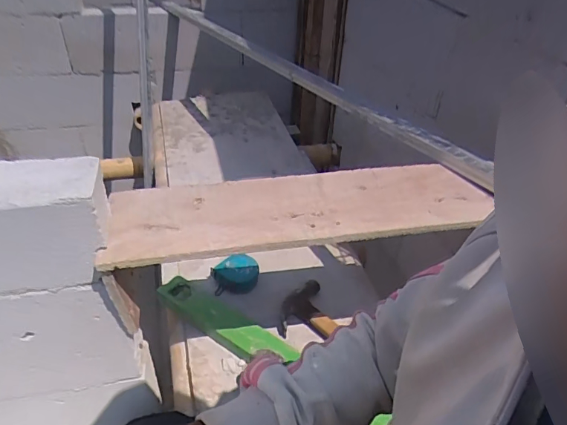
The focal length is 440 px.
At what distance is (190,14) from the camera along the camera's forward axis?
1.402m

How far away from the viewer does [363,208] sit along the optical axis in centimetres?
58.0

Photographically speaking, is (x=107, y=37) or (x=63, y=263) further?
(x=107, y=37)

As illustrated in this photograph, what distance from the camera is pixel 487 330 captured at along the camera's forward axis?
236mm

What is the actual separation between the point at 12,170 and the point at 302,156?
36.93 inches

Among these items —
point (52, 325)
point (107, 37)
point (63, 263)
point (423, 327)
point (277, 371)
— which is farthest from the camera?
point (107, 37)

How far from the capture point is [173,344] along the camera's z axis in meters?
0.803

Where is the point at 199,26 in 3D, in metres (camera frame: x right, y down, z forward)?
(-0.250, -0.555, 1.309)

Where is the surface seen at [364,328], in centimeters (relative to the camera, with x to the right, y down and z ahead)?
(8.3, 11.9, 45.2)

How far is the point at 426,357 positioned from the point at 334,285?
710 mm

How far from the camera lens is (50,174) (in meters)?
0.467

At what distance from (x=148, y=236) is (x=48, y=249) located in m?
0.106

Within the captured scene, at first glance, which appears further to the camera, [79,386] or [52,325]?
[79,386]

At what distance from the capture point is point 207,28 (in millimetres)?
1287

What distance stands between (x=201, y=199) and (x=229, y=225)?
0.065 meters

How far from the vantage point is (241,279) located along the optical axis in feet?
2.792

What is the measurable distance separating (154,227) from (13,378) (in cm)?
30.4

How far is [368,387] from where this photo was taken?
1.366 ft

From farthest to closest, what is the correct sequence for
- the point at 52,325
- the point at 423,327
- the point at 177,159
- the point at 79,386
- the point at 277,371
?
1. the point at 177,159
2. the point at 79,386
3. the point at 52,325
4. the point at 277,371
5. the point at 423,327

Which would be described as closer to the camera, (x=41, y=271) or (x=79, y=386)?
(x=41, y=271)

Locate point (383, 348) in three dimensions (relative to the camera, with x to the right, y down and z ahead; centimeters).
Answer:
(9.6, 13.0, 41.9)

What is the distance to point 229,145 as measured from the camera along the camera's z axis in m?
1.326

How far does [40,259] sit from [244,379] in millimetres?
261
